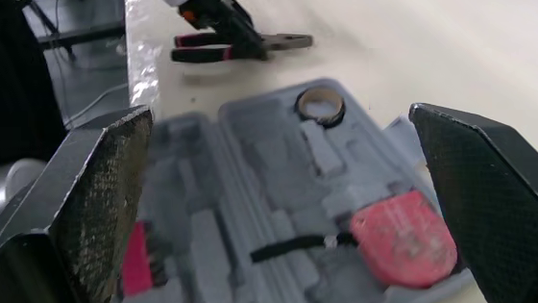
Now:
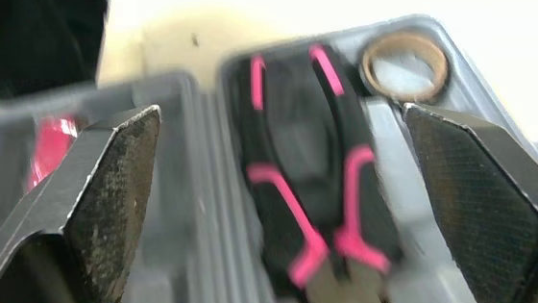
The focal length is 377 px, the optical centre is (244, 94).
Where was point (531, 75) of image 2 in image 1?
[384, 106]
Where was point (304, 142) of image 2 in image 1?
[273, 143]
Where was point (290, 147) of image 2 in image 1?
[267, 146]
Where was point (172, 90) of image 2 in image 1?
[193, 122]
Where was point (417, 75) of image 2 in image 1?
[327, 109]
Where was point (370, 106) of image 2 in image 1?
[306, 124]
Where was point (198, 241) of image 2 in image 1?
[225, 193]
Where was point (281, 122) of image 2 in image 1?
[260, 135]
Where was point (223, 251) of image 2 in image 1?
[240, 195]
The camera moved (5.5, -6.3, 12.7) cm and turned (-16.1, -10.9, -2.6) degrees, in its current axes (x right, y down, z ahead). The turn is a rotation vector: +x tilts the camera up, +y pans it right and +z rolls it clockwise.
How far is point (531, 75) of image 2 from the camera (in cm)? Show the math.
Same point in image 1: (384, 106)
Lens distortion: too large to triangulate
Depth by eye ≈ 17.2 cm
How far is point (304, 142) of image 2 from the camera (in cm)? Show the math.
Same point in image 1: (273, 143)
Lens distortion: small
Corrected for the turn = (273, 143) rotated by (16.1, 10.9, 2.6) degrees = (348, 39)
Shift in y = 39 - 142 = -103 px
Pixels from centre = 39 - 94 = -55 px
Depth = (focal length * move down - pixels from centre * move ahead) / shift = (377 * (-6.3) - (-55) * 12.7) / (-103) = (-2375.1 - (-698.5)) / (-103) = -1676.6 / (-103) = 16.3 cm
